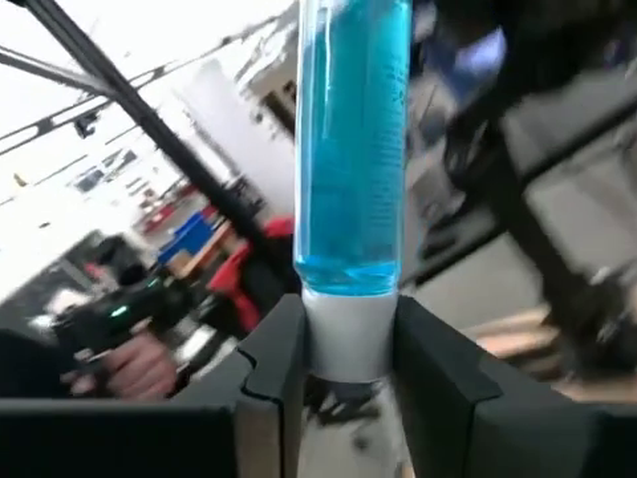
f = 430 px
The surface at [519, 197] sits 59 cm from the camera.
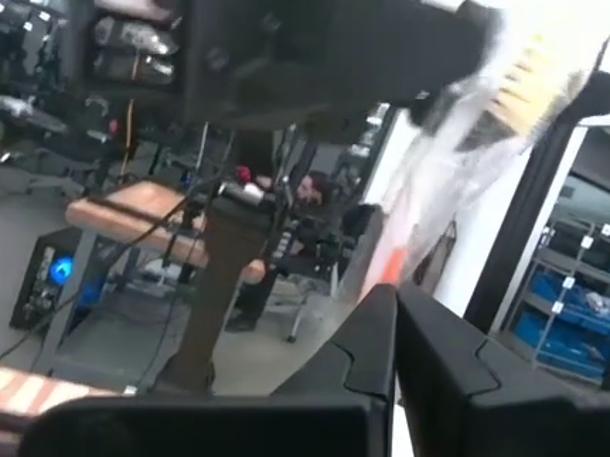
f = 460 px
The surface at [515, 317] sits 511 cm from the camera.
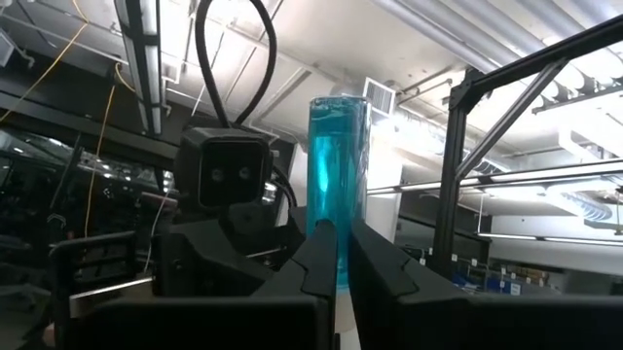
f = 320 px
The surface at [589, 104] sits 198 cm from the camera.
